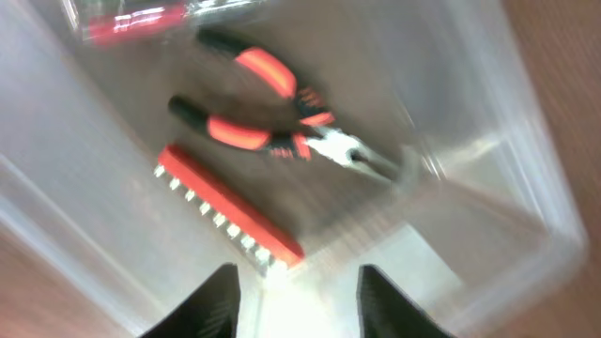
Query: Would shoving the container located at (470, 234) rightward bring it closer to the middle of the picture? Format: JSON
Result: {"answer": "no"}
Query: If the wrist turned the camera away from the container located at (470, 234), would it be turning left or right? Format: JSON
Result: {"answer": "left"}
